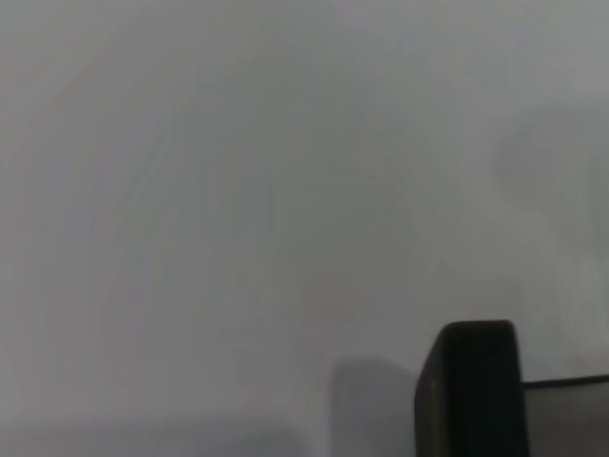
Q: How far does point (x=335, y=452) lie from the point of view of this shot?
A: It's about 261 millimeters away.
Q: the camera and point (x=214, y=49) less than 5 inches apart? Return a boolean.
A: False
